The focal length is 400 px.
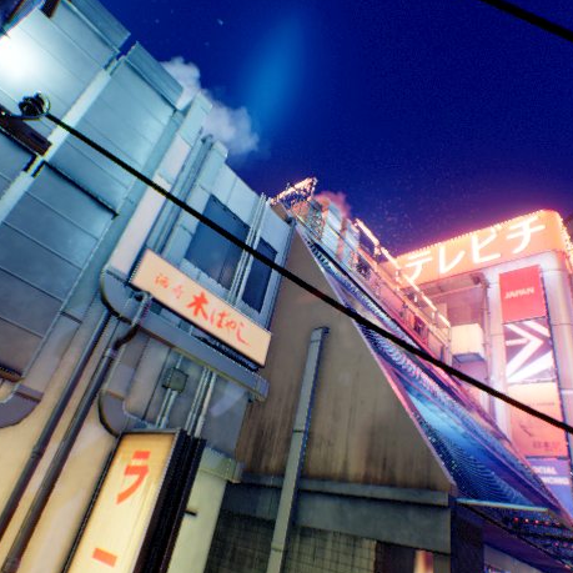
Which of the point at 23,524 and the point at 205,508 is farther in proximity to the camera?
the point at 205,508

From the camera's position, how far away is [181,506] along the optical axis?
3.99 meters

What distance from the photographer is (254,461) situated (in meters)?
8.61

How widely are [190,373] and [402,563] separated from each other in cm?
490

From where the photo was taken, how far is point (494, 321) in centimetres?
3001

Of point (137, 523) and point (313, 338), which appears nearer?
point (137, 523)

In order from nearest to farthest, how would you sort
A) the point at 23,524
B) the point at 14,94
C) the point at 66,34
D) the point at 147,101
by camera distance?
the point at 23,524 < the point at 14,94 < the point at 66,34 < the point at 147,101

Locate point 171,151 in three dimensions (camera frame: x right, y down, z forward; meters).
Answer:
(-1.95, -2.26, 6.80)

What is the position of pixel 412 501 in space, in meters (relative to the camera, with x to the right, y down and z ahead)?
(1.89, 3.26, 5.94)

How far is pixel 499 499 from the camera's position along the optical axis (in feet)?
27.2

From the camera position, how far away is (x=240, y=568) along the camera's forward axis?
7.31 m

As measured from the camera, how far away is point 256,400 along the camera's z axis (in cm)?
717

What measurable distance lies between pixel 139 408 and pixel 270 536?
3868 millimetres

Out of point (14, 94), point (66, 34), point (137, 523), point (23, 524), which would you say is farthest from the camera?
point (66, 34)

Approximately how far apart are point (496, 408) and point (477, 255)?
43.3ft

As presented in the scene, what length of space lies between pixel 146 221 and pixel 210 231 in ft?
5.52

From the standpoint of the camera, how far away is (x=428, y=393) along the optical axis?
11.0 meters

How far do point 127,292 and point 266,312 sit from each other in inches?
117

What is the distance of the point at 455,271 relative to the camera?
114 ft

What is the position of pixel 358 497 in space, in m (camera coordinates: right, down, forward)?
(1.21, 3.56, 6.58)

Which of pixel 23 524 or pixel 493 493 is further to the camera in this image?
pixel 493 493

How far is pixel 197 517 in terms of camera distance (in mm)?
5817

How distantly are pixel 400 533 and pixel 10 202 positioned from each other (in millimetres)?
7142
